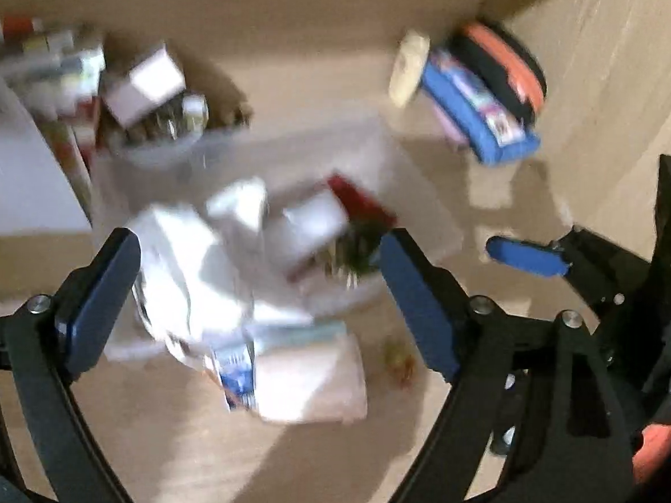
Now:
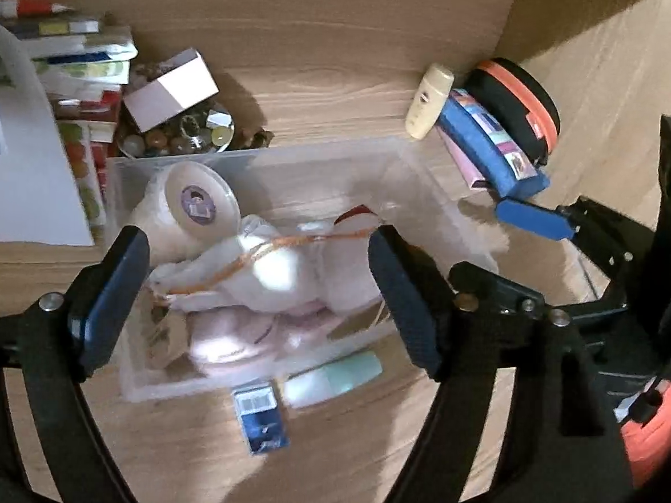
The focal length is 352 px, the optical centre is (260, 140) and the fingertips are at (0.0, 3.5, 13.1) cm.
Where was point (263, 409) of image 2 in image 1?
[241, 369]
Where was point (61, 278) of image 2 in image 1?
[69, 260]
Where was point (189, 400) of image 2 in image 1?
[177, 360]
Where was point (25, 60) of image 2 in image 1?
[5, 89]
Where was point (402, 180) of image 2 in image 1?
[383, 150]
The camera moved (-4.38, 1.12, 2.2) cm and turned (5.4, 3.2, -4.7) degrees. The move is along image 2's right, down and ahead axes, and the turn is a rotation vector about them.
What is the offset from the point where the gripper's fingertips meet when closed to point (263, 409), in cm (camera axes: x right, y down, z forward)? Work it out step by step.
In image 1: (241, 369)
Lens distortion: too large to triangulate
Estimated depth ≈ 18.1 cm
Right of the camera ≈ 0.2 cm
Down from the camera ≈ 17.6 cm
From the fingertips = (right, down, depth) - fingertips = (0.2, 17.6, 18.1) - (0.0, 3.5, 13.1) = (0.2, 14.1, 5.0) cm
Between the fingers? no
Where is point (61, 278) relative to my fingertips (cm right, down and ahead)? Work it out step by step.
In image 1: (69, 260)
Lens distortion: too large to triangulate
Estimated depth ≈ 23.2 cm
Right of the camera ≈ -15.8 cm
Down from the camera ≈ 11.0 cm
From the fingertips = (right, down, depth) - fingertips = (-15.8, 11.0, 23.2) - (0.0, 3.5, 13.1) = (-15.8, 7.5, 10.1) cm
Between the fingers? no
